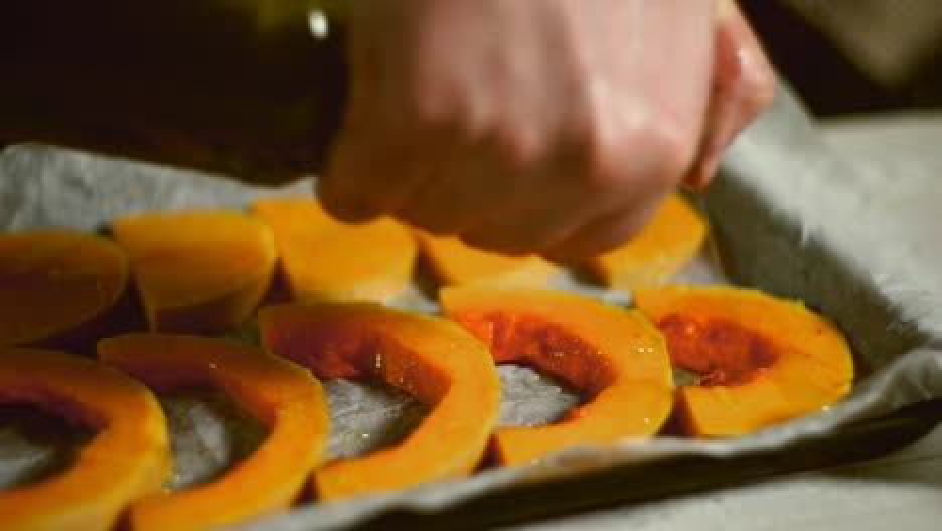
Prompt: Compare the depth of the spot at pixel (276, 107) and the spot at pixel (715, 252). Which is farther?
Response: the spot at pixel (715, 252)

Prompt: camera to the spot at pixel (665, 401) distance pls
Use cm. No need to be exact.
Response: 68cm

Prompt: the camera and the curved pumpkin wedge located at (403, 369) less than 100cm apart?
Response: yes

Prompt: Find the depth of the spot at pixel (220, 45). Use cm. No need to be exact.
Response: 59cm

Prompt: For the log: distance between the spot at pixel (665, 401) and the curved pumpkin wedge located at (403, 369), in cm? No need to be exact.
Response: 9cm

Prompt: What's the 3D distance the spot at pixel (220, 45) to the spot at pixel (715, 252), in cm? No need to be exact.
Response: 30cm

